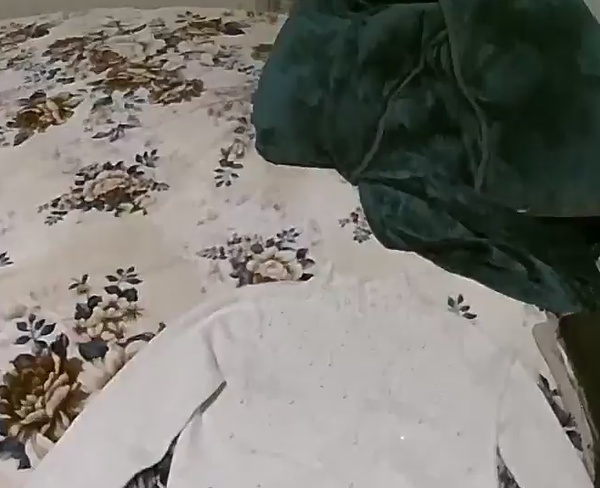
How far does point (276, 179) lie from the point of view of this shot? roughly 1.071 m
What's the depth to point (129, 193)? roughly 0.993 m
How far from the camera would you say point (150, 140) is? roughly 1.110 m
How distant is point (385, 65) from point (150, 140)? roughly 0.492 m
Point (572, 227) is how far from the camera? roughly 0.937 m
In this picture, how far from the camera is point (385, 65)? roughly 1.086 m
